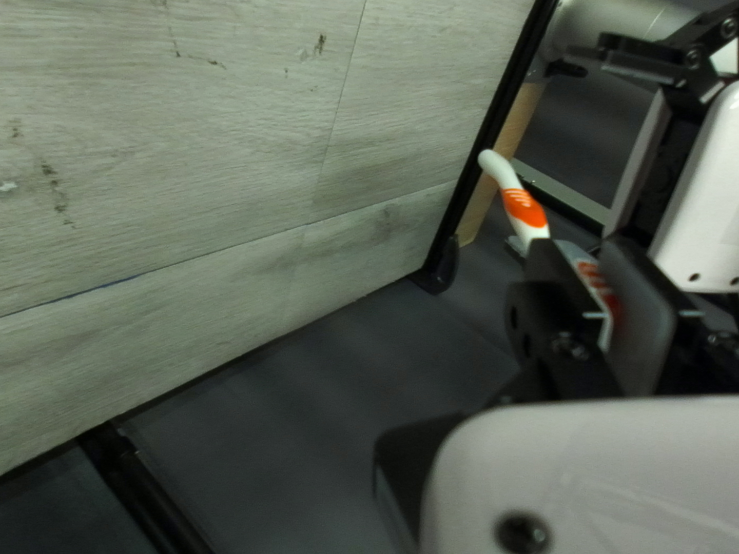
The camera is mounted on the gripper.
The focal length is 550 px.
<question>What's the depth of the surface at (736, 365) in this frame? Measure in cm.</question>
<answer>11.4 cm</answer>
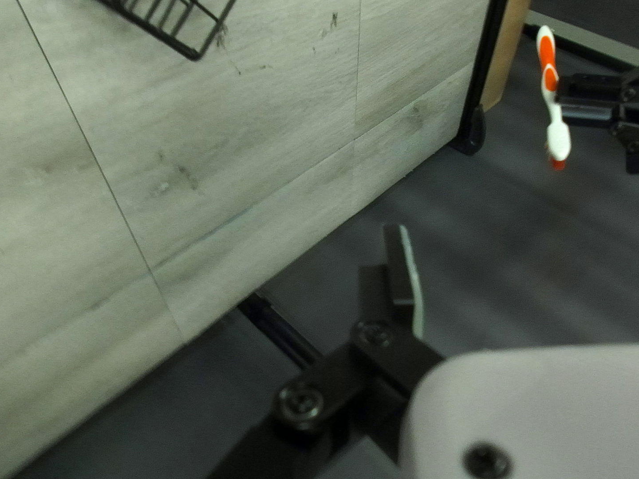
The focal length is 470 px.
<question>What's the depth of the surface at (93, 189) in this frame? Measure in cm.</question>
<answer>40.0 cm</answer>
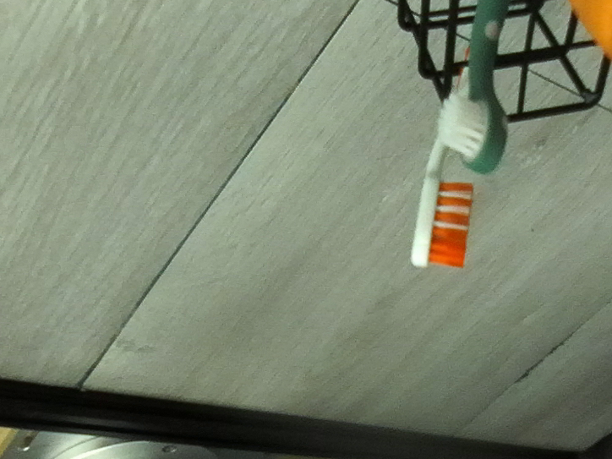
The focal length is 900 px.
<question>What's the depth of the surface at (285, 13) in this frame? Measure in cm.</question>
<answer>39.1 cm</answer>
